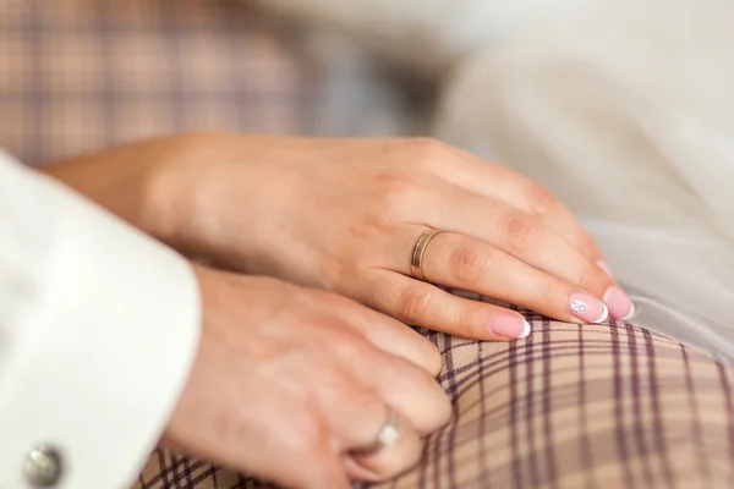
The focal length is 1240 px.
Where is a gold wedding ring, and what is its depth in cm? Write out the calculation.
Position in the image: (421, 252)
Edges: (414, 276), (430, 230)
Apparent size = √((430 - 414)² + (276 - 230)²) = 49 px
Physical size ≈ 1.8 cm
Distance = focal length · physical size / apparent size = 1240 · 1.8 / 49 = 45.6 cm
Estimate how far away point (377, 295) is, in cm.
45.5
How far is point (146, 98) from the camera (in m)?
0.611
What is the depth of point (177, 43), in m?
0.626
